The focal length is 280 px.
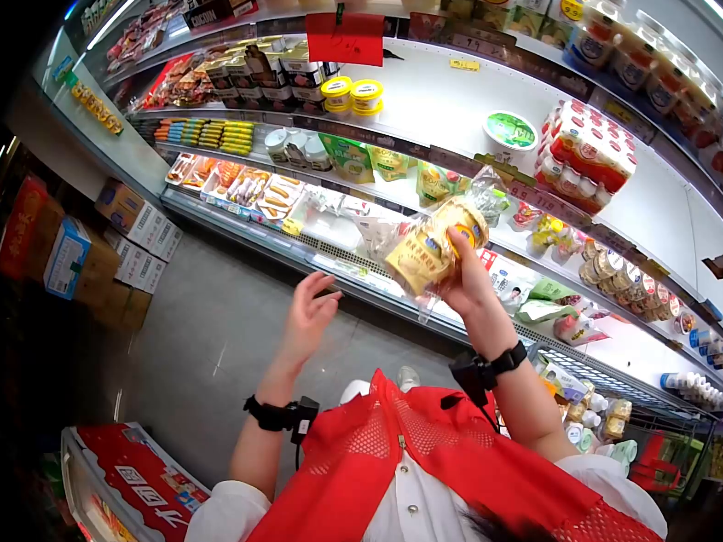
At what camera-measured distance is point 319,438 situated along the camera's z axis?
397mm

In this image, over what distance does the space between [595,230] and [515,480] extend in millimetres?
570

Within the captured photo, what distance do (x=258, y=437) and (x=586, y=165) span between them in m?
0.703

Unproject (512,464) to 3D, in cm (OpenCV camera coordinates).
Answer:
(15.0, 20.0, 21.1)

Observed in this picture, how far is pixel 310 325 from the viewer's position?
14.24 inches

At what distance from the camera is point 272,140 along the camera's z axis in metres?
0.905

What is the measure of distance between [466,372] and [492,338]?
0.172ft

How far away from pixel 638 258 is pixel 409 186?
28.06 inches

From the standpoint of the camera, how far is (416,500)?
0.186 meters

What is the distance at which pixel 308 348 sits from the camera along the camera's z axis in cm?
35.6

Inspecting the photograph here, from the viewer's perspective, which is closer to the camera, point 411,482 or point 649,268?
point 411,482

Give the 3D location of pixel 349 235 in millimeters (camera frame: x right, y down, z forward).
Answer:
(-52, -152, 1221)

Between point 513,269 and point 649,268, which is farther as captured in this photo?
point 513,269

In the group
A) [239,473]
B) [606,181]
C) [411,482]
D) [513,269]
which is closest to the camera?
[411,482]

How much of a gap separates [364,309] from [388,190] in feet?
2.301

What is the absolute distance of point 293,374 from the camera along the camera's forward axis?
0.352 metres

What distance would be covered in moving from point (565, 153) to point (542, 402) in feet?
1.437

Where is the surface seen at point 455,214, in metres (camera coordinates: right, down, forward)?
(0.120, -0.075, 0.350)

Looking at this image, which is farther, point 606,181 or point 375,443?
point 606,181

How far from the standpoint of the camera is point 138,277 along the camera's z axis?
5.039ft

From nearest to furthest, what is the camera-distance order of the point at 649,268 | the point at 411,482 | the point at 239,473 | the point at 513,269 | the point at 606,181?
the point at 411,482, the point at 239,473, the point at 606,181, the point at 649,268, the point at 513,269

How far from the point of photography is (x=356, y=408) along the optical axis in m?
0.439

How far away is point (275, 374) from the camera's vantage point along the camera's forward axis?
0.336 metres
